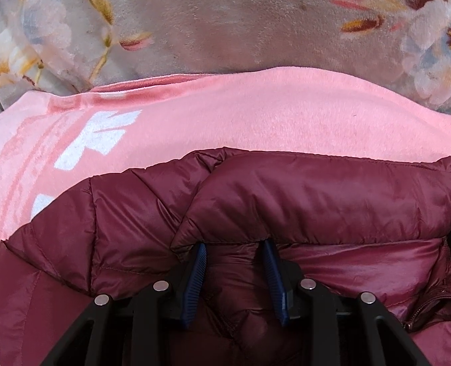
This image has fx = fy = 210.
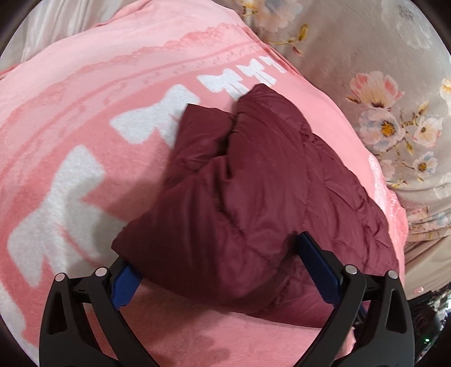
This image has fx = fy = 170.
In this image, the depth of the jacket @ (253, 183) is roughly 0.105 meters.
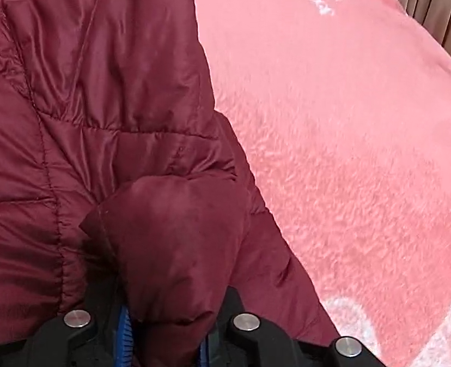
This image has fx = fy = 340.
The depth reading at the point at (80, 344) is 0.066 meters.
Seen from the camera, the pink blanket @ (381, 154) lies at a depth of 0.262 meters.
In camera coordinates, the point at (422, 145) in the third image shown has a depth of 0.293 meters.
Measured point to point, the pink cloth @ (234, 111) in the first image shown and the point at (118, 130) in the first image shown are 0.123 meters apart.
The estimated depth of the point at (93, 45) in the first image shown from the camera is 0.180 meters.
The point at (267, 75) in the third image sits 0.277 meters from the camera.
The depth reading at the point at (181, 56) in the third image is 0.117 meters.
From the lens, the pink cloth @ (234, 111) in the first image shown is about 0.171 meters away.
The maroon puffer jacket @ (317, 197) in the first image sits 0.092 meters from the camera.
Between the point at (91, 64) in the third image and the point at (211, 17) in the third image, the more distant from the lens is the point at (211, 17) in the third image.
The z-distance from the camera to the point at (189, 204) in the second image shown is 0.087 meters.
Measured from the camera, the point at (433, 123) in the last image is 0.330 meters away.
